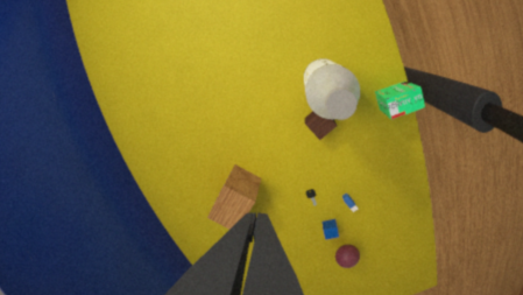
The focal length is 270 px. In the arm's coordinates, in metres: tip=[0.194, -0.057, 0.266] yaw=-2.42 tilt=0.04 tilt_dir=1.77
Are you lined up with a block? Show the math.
Block: at (319, 125)
Where the gripper would land: (286, 94)
Gap right in the image ≈ 0.058 m
Gap up in the image ≈ -0.043 m
Image right, in the arm's axes = (cos(yaw), sin(yaw)) = (cos(-2.42), sin(-2.42)) = (-0.751, -0.661)
Image up, in the arm's axes = (-sin(yaw), cos(yaw)) = (0.661, -0.751)
Move = gap right × image right + gap up × image up = 0.058 × (-0.751, -0.661) + (-0.043) × (0.661, -0.751) = (-0.072, -0.006) m
New position = tip + move = (0.194, -0.057) + (-0.072, -0.006) = (0.122, -0.063) m
Length of the move = √((-0.072)² + (-0.006)²) = 0.072 m
Lined up (within 0.02 m)? 0.072 ≥ 0.02, so no
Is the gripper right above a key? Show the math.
Key: at (311, 195)
Where the gripper would land: (286, 94)
Gap right in the image ≈ 0.052 m
Gap up in the image ≈ -0.201 m
Image right, in the arm's axes = (cos(yaw), sin(yaw)) = (cos(-2.42), sin(-2.42)) = (-0.751, -0.661)
Image up, in the arm's axes = (-sin(yaw), cos(yaw)) = (0.661, -0.751)
Move = gap right × image right + gap up × image up = 0.052 × (-0.751, -0.661) + (-0.201) × (0.661, -0.751) = (-0.172, 0.117) m
New position = tip + move = (0.194, -0.057) + (-0.172, 0.117) = (0.022, 0.060) m
Length of the move = √((-0.172)² + 0.117²) = 0.208 m
Lined up (within 0.02 m)? 0.208 ≥ 0.02, so no
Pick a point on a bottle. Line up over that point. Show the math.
Bottle: at (327, 81)
Where the gripper would land: (286, 94)
Gap right in the image ≈ 0.053 m
Gap up in the image ≈ 0.049 m
Image right, in the arm's axes = (cos(yaw), sin(yaw)) = (cos(-2.42), sin(-2.42)) = (-0.751, -0.661)
Image up, in the arm's axes = (-sin(yaw), cos(yaw)) = (0.661, -0.751)
Move = gap right × image right + gap up × image up = 0.053 × (-0.751, -0.661) + 0.049 × (0.661, -0.751) = (-0.007, -0.072) m
New position = tip + move = (0.194, -0.057) + (-0.007, -0.072) = (0.187, -0.129) m
Length of the move = √((-0.007)² + (-0.072)²) = 0.072 m
Lined up before moving (within 0.02 m)? 0.072 ≥ 0.02, so no
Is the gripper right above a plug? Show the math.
Plug: at (350, 202)
Where the gripper would land: (286, 94)
Gap right in the image ≈ 0.129 m
Gap up in the image ≈ -0.211 m
Image right, in the arm's axes = (cos(yaw), sin(yaw)) = (cos(-2.42), sin(-2.42)) = (-0.751, -0.661)
Image up, in the arm's axes = (-sin(yaw), cos(yaw)) = (0.661, -0.751)
Move = gap right × image right + gap up × image up = 0.129 × (-0.751, -0.661) + (-0.211) × (0.661, -0.751) = (-0.236, 0.073) m
New position = tip + move = (0.194, -0.057) + (-0.236, 0.073) = (-0.042, 0.016) m
Length of the move = √((-0.236)² + 0.073²) = 0.247 m
Lined up (within 0.02 m)? 0.247 ≥ 0.02, so no
